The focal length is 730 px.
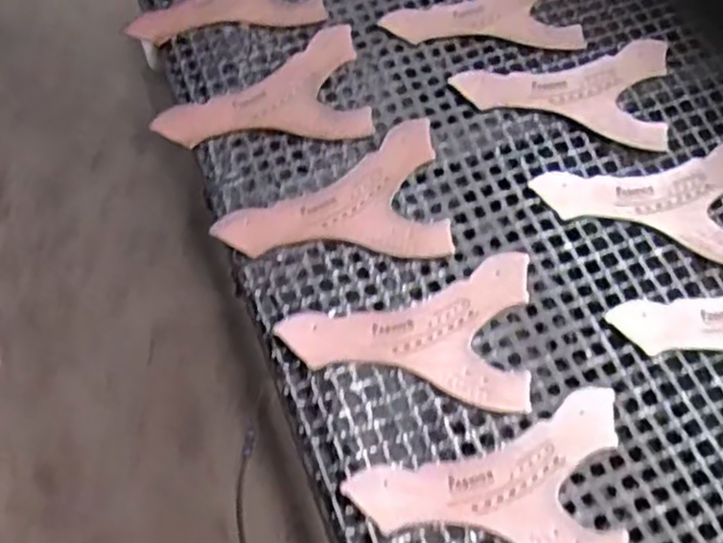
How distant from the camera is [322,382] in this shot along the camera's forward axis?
1.926ft

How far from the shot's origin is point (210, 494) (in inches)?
49.21

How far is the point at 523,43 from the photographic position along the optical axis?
745 millimetres

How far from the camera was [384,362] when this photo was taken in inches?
23.56

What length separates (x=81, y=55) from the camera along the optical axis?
1.672 m

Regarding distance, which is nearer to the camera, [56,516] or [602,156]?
[602,156]

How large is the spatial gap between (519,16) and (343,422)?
460 mm

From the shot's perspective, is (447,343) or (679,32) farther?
(679,32)

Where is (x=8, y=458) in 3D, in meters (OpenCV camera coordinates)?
(-0.603, 0.318, 1.250)

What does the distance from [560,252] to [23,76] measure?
4.785ft

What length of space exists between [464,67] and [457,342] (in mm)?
293

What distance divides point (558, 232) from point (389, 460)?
0.253 m

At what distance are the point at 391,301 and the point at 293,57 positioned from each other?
0.281 metres

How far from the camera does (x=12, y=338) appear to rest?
1.376m

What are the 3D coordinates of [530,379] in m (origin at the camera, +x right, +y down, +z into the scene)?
(0.137, 0.088, 0.594)

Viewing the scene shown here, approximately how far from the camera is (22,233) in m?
1.474

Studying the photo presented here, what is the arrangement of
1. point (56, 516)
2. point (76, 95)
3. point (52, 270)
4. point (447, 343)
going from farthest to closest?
point (76, 95)
point (52, 270)
point (56, 516)
point (447, 343)

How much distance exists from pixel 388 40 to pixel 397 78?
48mm

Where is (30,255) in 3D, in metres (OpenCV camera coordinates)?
(-0.660, -0.032, 1.459)

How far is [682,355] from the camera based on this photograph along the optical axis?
1.979 ft

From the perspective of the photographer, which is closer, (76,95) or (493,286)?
(493,286)

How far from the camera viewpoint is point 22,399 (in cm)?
132.5

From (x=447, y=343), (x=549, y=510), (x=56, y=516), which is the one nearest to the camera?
(x=549, y=510)
